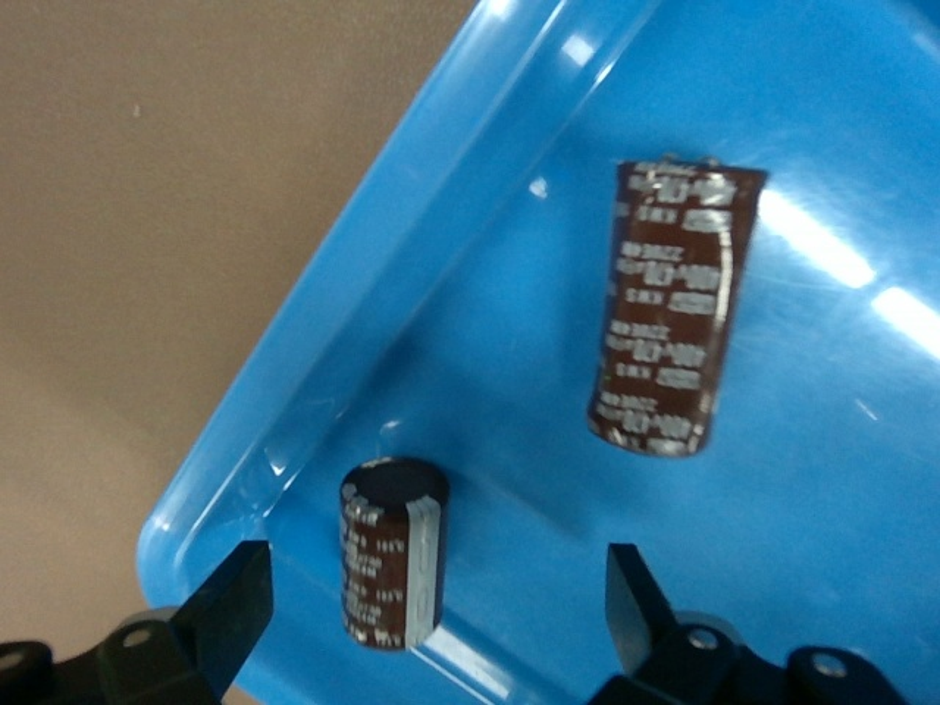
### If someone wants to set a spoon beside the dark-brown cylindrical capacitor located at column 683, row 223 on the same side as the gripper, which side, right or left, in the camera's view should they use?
Left

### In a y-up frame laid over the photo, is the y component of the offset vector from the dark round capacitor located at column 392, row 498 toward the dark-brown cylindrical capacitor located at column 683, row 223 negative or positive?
Positive

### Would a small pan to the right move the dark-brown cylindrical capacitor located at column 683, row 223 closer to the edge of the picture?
No

